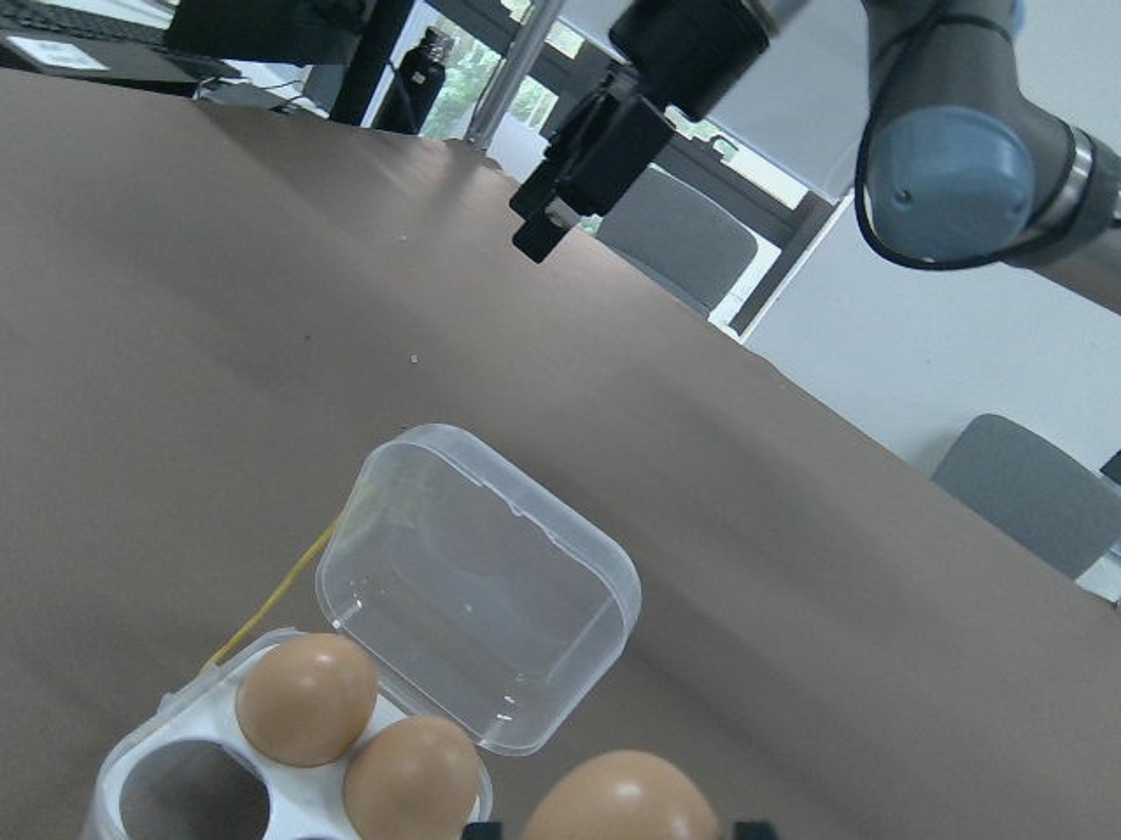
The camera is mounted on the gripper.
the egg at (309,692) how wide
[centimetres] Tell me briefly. A grasp on the egg at (309,692) requires a jaw opening of about 3.9cm.
